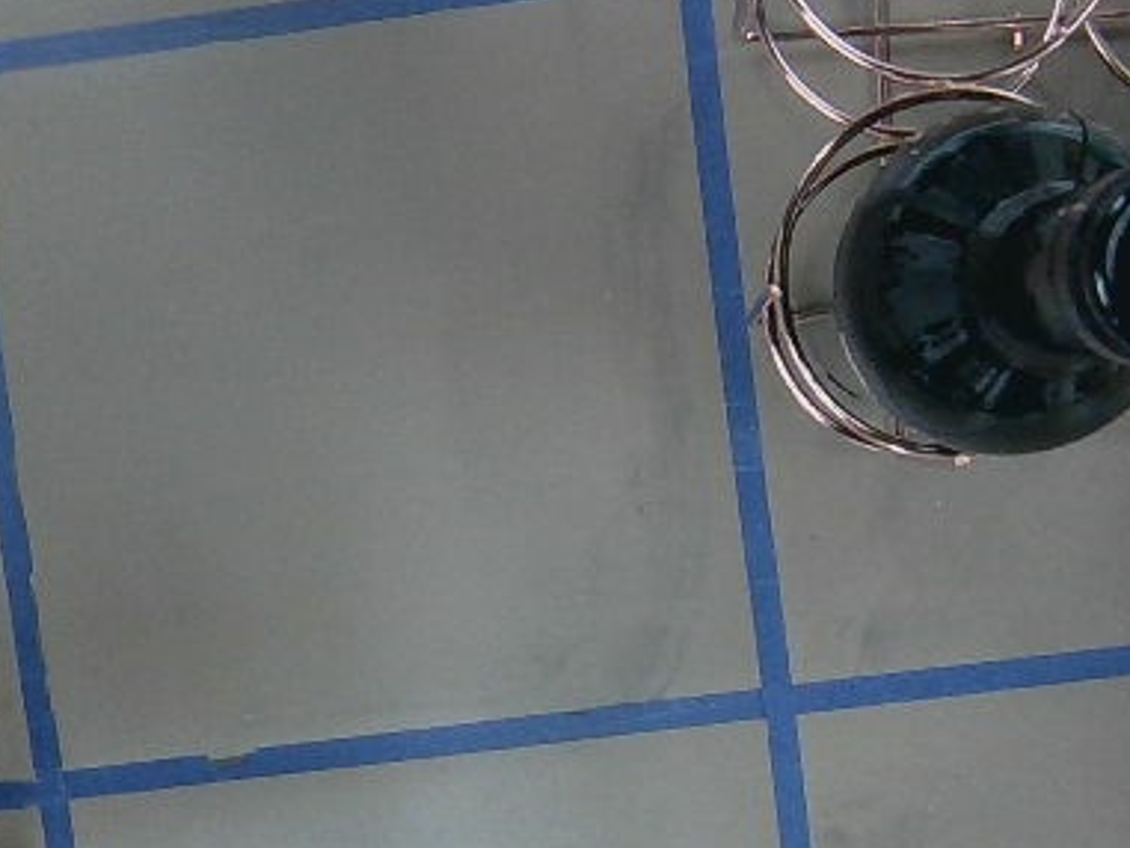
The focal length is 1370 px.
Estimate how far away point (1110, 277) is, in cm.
18.6
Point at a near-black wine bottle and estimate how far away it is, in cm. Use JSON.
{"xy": [1030, 268], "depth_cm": 21.8}
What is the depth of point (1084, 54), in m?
0.429
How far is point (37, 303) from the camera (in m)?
0.447
